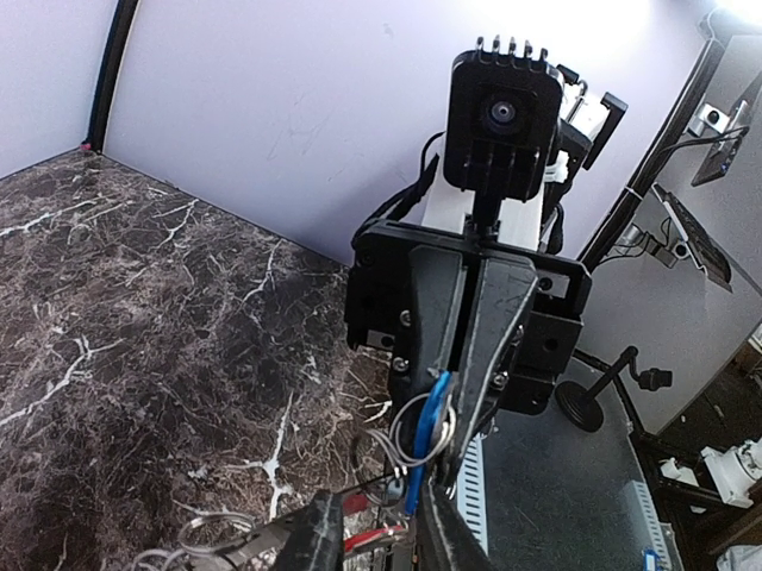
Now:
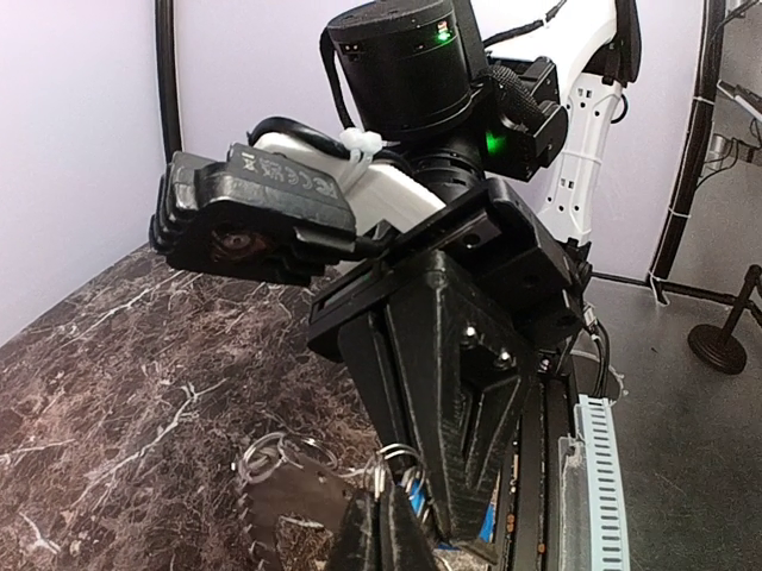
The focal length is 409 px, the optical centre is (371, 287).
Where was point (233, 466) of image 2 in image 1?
[128, 441]
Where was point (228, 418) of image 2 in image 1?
[122, 385]
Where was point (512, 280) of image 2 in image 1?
moved
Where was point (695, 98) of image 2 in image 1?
[627, 188]
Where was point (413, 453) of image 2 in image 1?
moved
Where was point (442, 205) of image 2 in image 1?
moved
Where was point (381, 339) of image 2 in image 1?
moved
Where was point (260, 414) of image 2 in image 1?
[156, 386]
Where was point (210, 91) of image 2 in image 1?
[170, 17]
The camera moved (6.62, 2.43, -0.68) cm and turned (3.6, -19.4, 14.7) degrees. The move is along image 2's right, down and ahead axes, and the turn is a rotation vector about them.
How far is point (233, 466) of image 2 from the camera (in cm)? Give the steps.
Match in image 1: (128, 441)
Lens distortion: too large to triangulate
Depth by eye ≈ 34.1 cm
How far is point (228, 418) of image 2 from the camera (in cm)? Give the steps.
Match in image 1: (122, 385)
Lens distortion: too large to triangulate
Depth by eye ≈ 39.3 cm
